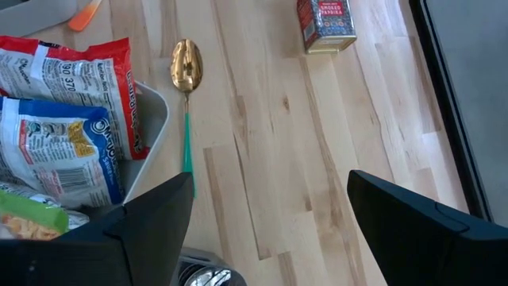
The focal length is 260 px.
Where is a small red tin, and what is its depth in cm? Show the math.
Pixel: (325, 23)
Endpoints: (300, 27), (352, 24)
Apparent size = √((352 - 300)² + (27 - 24)²) = 52 px
Physical size ≈ 7.4 cm
Depth = focal length × physical size / apparent size = 260 × 7.4 / 52 = 37.0 cm
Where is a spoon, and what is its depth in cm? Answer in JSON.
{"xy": [186, 67], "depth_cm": 32.4}
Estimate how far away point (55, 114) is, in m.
0.213
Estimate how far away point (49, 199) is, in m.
0.194
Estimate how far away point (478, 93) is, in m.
1.618
